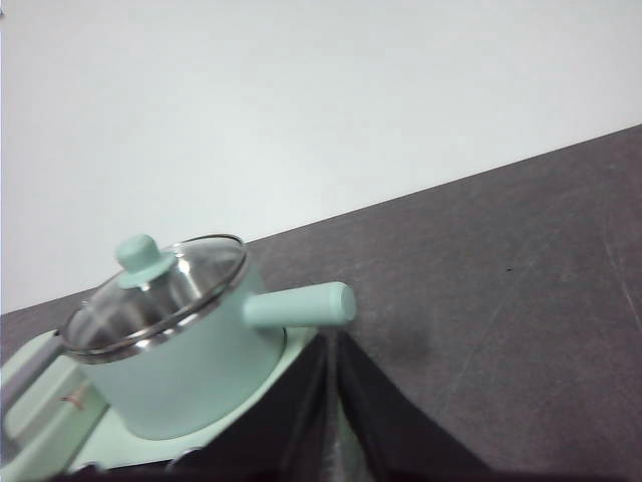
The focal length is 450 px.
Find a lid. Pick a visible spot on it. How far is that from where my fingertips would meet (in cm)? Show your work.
Where the fingertips would meet: pixel (332, 348), depth ≈ 12.3 cm
Lid: pixel (147, 303), depth ≈ 33.3 cm
Forward = object depth − fingertip depth = 33.3 − 12.3 = 21.0 cm
Right of the fingertips ≈ -13.4 cm
Down from the fingertips ≈ 1.7 cm
Distance = √(forward² + right² + down²) = √(21.0² + (-13.4)² + 1.7²) = 25.0 cm
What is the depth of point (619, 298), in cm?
38.2
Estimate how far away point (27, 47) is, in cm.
73.5
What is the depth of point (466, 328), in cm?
41.8
